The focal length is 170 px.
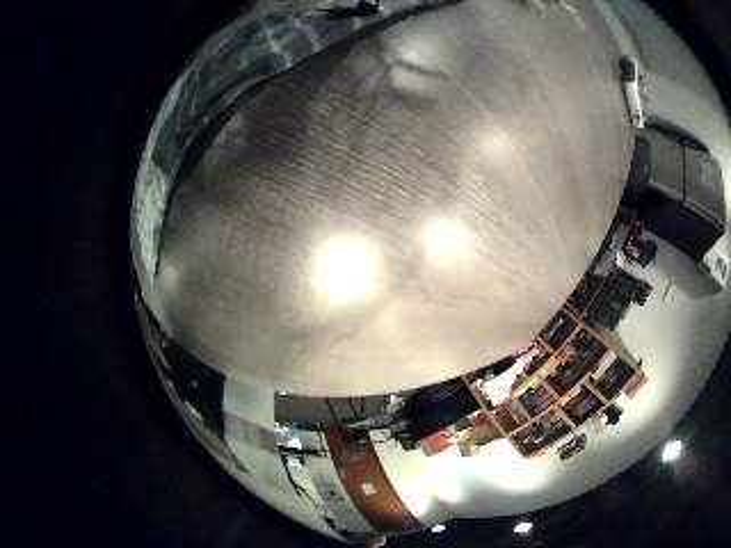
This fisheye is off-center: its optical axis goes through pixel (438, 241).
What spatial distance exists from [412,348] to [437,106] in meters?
0.187

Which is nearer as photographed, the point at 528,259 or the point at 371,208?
the point at 371,208

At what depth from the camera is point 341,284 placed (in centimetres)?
9.0

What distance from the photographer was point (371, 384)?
5.89 inches

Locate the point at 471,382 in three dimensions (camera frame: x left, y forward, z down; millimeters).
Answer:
(-402, 1691, 1716)

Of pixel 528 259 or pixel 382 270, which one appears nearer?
pixel 382 270

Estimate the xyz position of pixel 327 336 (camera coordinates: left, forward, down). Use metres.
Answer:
(0.080, 0.100, 0.069)

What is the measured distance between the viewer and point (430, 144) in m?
0.080

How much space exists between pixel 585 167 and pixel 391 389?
0.373 m

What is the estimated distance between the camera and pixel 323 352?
103mm

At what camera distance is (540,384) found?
1239mm

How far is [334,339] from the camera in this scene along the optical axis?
103 millimetres

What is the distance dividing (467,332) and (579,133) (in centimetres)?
25.2

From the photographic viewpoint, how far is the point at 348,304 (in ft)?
0.320

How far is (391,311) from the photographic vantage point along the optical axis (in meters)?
0.115

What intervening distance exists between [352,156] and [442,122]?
0.047 meters

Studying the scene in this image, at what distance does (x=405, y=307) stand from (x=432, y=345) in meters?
0.075

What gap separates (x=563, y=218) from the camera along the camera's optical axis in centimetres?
17.2

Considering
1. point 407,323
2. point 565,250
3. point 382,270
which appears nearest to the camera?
point 382,270

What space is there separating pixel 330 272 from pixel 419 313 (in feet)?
0.245

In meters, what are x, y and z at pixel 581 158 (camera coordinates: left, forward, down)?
(-0.164, 0.147, -0.095)

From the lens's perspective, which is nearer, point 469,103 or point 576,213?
point 469,103

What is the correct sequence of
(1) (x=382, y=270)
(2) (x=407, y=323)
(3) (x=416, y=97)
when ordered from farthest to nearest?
(2) (x=407, y=323) > (1) (x=382, y=270) > (3) (x=416, y=97)
